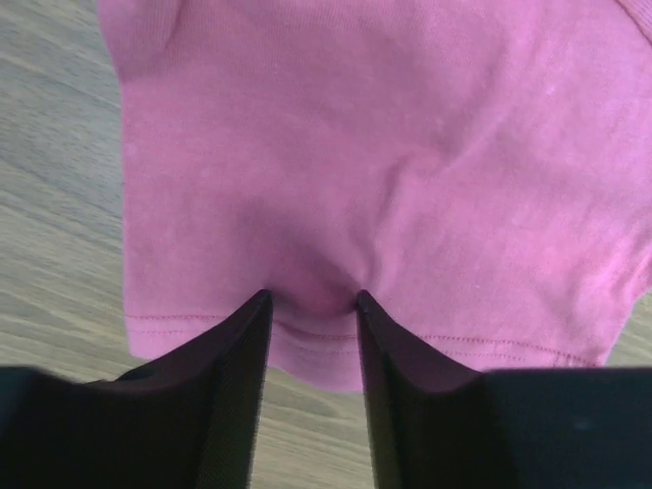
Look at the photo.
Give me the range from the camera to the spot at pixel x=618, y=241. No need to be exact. About 6 inches from the camera.
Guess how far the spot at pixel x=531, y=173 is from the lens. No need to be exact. 5 inches or so.
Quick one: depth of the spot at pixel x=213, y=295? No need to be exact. 6 inches, roughly.
